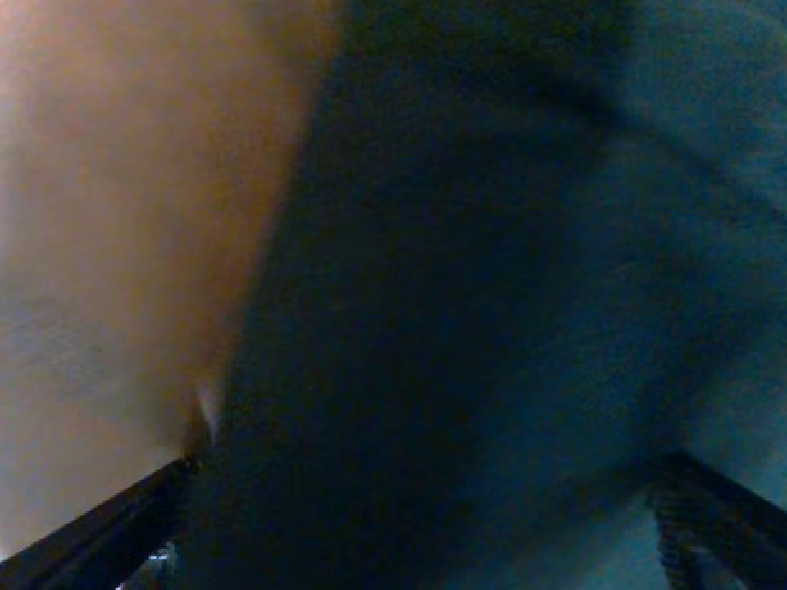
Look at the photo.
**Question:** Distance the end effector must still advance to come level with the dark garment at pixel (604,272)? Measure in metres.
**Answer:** 0.03 metres from the fingertips.

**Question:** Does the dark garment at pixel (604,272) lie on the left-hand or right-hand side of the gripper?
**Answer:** Right.

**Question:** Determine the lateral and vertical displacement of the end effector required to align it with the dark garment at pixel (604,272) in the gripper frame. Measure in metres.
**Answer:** You'd move 0.04 metres to the right and 0.03 metres up.

